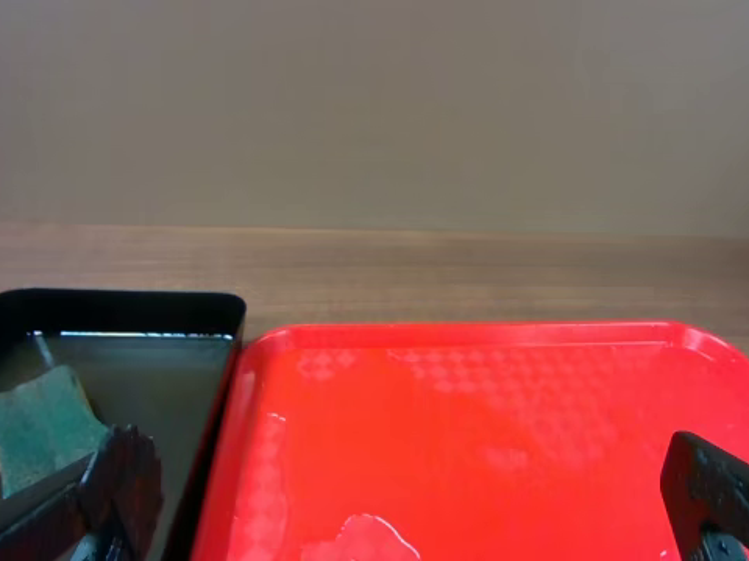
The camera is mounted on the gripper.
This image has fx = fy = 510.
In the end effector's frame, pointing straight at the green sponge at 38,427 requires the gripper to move down.
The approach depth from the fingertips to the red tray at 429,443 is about 17.6 centimetres.
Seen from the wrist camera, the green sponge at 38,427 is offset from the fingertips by 21.1 centimetres to the left.
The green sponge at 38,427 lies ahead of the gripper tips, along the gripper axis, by 14.6 centimetres.
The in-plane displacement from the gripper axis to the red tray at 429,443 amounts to 1.1 centimetres to the right and 16.5 centimetres down.
